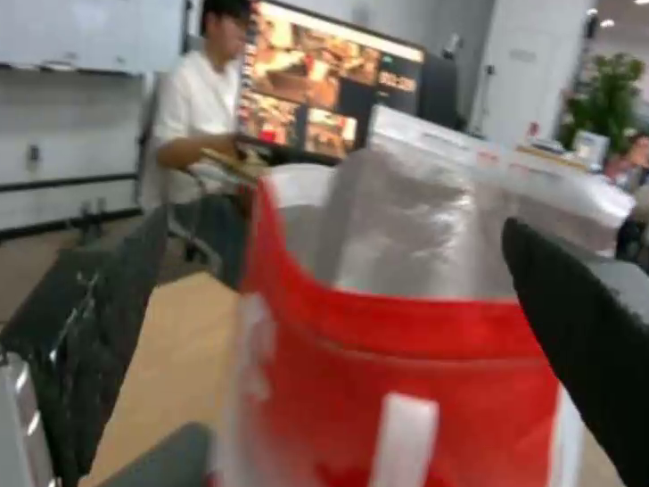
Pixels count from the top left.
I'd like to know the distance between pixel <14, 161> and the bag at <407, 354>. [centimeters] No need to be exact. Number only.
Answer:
301
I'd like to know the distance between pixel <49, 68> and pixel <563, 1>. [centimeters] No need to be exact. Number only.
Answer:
505
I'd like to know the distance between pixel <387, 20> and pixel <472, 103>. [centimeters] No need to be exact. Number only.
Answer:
133
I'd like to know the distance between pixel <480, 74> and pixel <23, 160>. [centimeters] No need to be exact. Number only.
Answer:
487
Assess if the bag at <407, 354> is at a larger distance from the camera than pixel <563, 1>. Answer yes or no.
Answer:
No
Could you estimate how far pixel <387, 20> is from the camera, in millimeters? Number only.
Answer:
5159
